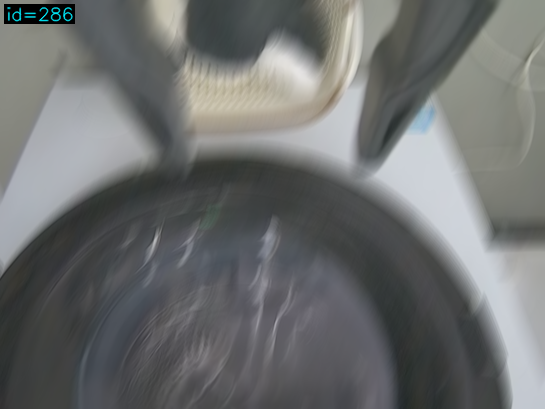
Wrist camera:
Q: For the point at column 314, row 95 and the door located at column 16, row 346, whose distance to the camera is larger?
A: point at column 314, row 95
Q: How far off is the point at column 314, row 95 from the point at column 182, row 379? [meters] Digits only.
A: 0.394
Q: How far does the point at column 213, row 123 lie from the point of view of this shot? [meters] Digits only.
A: 0.577
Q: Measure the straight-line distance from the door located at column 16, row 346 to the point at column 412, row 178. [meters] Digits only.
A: 0.482
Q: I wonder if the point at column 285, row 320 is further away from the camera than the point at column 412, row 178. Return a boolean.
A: False
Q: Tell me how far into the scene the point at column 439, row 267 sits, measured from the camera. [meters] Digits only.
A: 0.442
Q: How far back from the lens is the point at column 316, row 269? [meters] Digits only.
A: 0.493
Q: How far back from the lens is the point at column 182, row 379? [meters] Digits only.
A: 0.433
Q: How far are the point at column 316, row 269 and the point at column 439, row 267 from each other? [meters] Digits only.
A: 0.136
